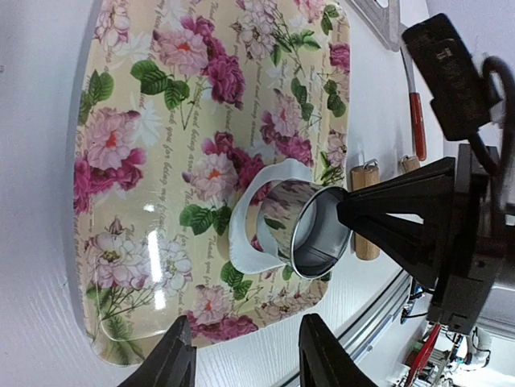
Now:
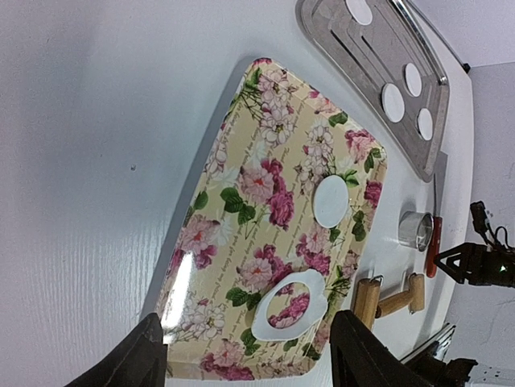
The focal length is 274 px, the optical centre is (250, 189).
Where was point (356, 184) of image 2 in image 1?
[318, 47]
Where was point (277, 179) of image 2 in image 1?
[209, 41]
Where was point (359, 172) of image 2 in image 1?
[317, 33]
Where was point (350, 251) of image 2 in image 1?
[332, 132]
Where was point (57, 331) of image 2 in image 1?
out of view
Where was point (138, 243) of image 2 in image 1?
[28, 176]
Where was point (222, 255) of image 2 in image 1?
[155, 160]
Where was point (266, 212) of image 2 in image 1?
[205, 86]
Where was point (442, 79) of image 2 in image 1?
out of view
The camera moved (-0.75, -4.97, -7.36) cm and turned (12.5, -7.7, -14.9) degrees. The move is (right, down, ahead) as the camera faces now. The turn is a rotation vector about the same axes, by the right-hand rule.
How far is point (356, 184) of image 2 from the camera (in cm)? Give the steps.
Match in image 1: (318, 47)
Lens distortion: too large to triangulate
Depth by eye ~ 30.6 cm
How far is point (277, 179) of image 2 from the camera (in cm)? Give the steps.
Match in image 1: (209, 41)
Lens distortion: too large to triangulate
Depth by eye ~ 24.8 cm
